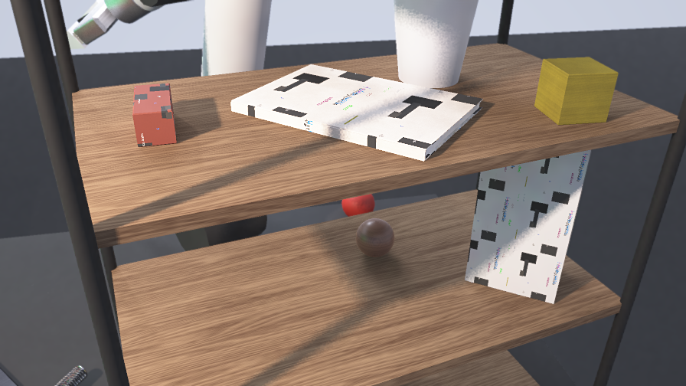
The box seen at (525,224) — depth? About 22.1 in.
Is the point at (269,227) nearer to the point the photo was taken from than the book seen at (362,109)? (Y/N) N
Let me know the depth of the cube seen at (575,90). Maybe 18.3 in.
Quick one: depth of the point at (528,324)? Looks like 22.1 in.
